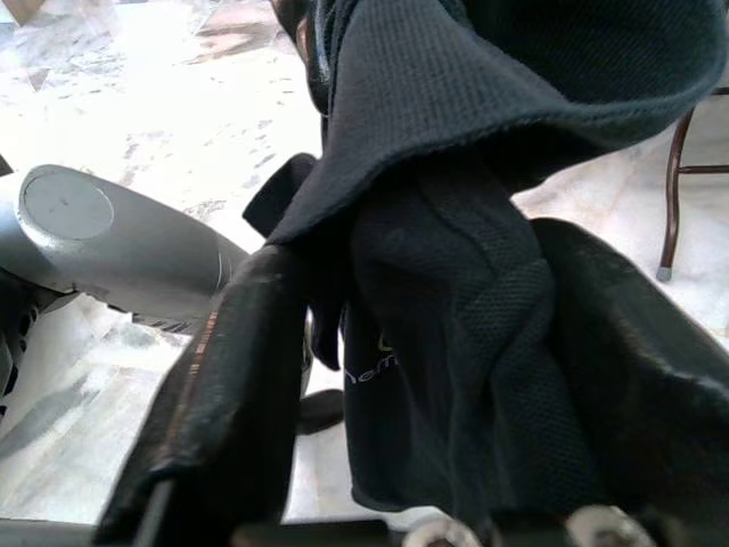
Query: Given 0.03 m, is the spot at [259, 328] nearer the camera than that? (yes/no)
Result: No.
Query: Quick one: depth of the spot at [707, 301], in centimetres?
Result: Around 89.2 cm.
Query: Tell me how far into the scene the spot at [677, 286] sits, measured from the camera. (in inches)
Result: Around 35.9 in.
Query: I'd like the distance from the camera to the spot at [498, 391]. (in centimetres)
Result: Around 6.7 cm.
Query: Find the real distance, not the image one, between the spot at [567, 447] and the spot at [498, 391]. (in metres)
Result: Around 0.012 m.
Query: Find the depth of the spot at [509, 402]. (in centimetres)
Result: Around 6.6 cm.
